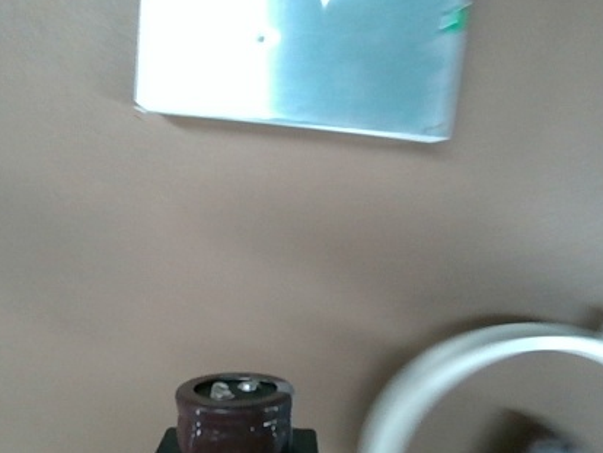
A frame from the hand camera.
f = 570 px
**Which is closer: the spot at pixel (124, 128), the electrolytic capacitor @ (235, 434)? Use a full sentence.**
For the spot at pixel (124, 128) versus the electrolytic capacitor @ (235, 434), closer to the camera is the electrolytic capacitor @ (235, 434).

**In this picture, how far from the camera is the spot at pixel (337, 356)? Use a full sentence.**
From the lens, the spot at pixel (337, 356) is about 30 centimeters away.

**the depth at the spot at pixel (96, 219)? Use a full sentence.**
The z-distance from the camera to the spot at pixel (96, 219) is 28 centimeters.

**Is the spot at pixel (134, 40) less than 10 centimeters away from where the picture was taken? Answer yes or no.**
No.

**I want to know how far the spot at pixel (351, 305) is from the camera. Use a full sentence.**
In camera coordinates, the spot at pixel (351, 305) has a depth of 29 centimeters.

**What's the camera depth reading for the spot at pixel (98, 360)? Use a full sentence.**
The distance from the camera to the spot at pixel (98, 360) is 30 centimeters.

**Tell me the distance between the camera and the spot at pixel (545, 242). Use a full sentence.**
From where the picture was taken, the spot at pixel (545, 242) is about 29 centimeters away.

